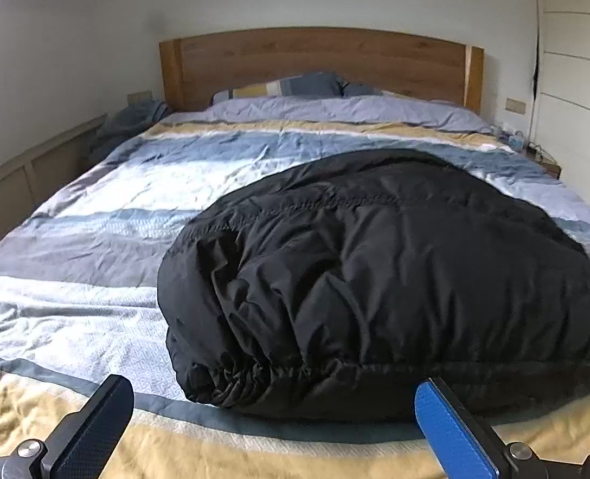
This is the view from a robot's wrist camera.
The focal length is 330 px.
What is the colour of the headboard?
The headboard is brown.
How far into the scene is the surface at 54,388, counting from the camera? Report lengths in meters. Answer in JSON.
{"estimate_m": 0.267}
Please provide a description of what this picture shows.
A dark, puffy garment lies folded on a bed with patterned covers and a headboard, while the two fingers of a gripper are visible at the lower edge of the view.
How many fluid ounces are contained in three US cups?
Three US cups contain 24 US fluid ounces.
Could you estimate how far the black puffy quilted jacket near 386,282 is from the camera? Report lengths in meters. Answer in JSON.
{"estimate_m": 0.237}
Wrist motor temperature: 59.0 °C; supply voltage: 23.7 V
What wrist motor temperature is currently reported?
59.0 °C
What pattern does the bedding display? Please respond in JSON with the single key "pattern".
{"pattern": "striped"}
